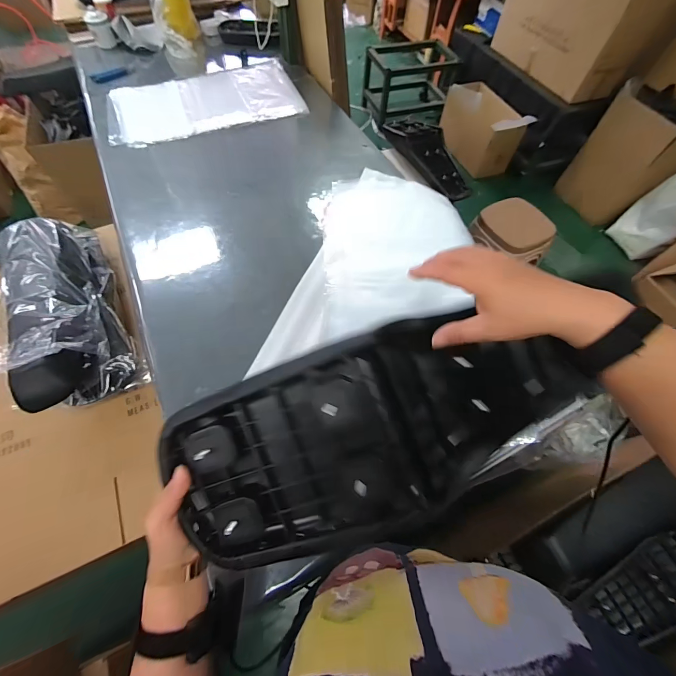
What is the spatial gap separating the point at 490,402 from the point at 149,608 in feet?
1.399

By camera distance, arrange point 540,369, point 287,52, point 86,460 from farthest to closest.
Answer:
1. point 287,52
2. point 86,460
3. point 540,369

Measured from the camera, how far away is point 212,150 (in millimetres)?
1012

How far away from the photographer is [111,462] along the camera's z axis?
100.6 centimetres

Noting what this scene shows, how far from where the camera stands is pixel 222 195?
937 mm

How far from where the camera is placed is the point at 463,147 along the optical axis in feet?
7.262

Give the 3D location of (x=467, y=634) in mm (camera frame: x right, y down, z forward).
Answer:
(93, 212, 229)

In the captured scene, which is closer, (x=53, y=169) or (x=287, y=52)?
(x=287, y=52)

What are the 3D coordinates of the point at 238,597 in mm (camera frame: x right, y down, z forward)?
(-120, 312, 386)

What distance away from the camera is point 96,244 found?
1.005m

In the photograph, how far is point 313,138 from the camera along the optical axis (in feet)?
3.514

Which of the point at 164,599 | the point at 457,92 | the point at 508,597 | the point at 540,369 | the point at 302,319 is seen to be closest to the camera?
the point at 508,597

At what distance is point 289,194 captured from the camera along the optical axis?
36.64 inches

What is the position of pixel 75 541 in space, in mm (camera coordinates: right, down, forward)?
(-808, 627, 988)

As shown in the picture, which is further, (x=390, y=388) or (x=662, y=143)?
(x=662, y=143)

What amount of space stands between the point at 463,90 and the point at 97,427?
2668 millimetres

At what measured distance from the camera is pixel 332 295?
2.388ft

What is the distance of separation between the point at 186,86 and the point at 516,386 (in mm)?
1445

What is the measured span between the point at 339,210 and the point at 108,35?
1.252 m

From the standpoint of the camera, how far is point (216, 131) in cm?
104.3

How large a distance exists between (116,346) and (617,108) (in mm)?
2642

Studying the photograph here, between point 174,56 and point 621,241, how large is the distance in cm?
246.6

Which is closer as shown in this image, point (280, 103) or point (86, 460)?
point (86, 460)
